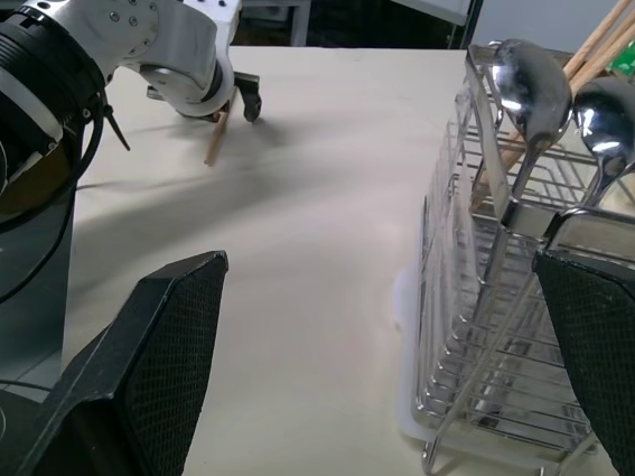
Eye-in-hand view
Does the point at (459,467) lie beyond 13 inches of the camera? Reply YES or NO.
NO.
Does the point at (357,333) lie beyond 5 inches of the camera? Reply YES or NO.
YES.
Does the point at (168,154) lie beyond 34 inches of the camera? Reply YES or NO.
NO.
Does the point at (595,299) lie beyond 7.6 inches of the camera? Reply YES or NO.
NO.
Does the point at (109,327) lie beyond 1.1 inches of the camera? Reply YES or NO.
YES.
